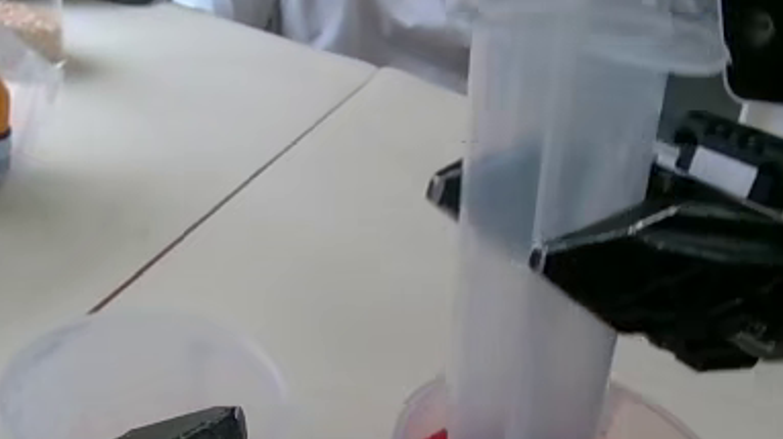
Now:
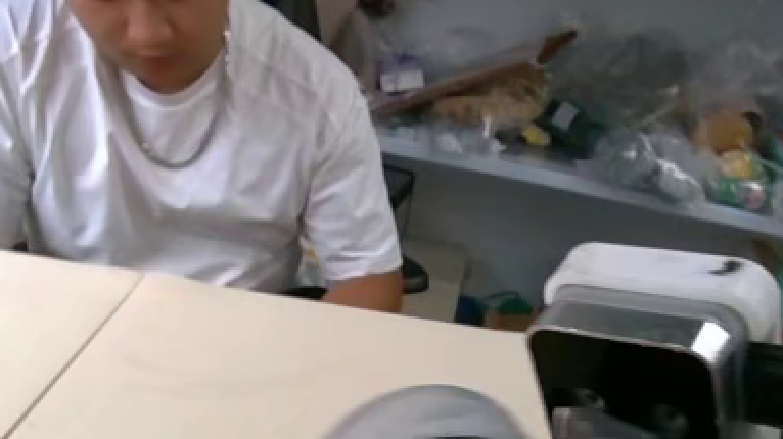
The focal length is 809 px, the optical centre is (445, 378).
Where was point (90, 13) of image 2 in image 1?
out of view
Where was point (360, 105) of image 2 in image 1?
out of view
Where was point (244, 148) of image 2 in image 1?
out of view
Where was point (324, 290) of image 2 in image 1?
hidden
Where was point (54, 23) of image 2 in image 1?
out of view
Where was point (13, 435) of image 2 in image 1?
[262, 170]
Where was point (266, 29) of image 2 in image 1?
out of view
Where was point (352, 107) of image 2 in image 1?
out of view
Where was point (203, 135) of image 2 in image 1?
out of view
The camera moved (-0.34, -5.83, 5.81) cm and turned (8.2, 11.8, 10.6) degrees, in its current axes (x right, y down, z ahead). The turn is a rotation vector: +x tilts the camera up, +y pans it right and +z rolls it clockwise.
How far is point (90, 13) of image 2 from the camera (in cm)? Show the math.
Match in image 1: out of view, so can't triangulate
Depth by eye ≈ 73.2 cm
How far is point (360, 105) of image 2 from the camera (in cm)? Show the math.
Match in image 1: out of view, so can't triangulate
Depth by eye ≈ 95.2 cm
